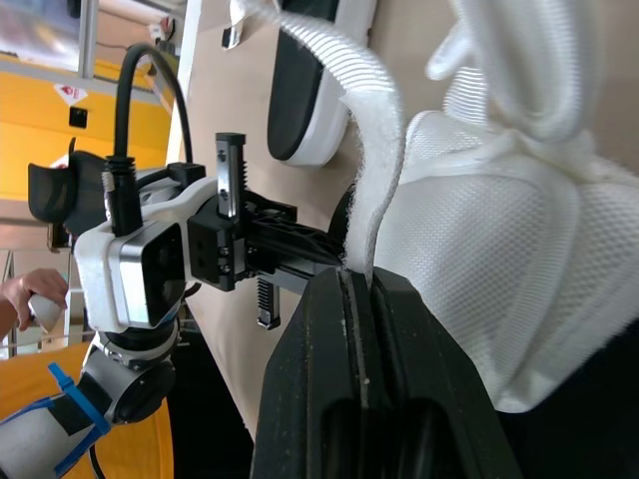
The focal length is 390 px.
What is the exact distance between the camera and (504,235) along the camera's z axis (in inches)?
4.04

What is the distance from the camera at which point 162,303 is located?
172 millimetres

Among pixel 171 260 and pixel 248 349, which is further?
pixel 248 349

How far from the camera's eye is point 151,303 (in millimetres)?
161

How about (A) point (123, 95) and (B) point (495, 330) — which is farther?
(A) point (123, 95)

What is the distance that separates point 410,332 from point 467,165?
7.4 cm

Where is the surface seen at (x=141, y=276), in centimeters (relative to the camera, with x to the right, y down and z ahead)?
(-7.2, 1.4, 15.5)

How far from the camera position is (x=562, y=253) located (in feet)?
0.296

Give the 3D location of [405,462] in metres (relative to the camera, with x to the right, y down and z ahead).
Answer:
(0.013, 0.034, 0.059)

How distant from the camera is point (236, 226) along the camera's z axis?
200 mm

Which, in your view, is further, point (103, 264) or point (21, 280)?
point (21, 280)

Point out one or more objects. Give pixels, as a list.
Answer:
- white strap (374, 170)

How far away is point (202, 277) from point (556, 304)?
16.5 centimetres

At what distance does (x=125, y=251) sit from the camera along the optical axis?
15.6 cm

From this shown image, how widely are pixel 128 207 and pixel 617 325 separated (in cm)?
17.4

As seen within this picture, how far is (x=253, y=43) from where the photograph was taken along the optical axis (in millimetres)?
404

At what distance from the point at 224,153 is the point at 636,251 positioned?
0.170 metres

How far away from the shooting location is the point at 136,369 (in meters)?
0.320
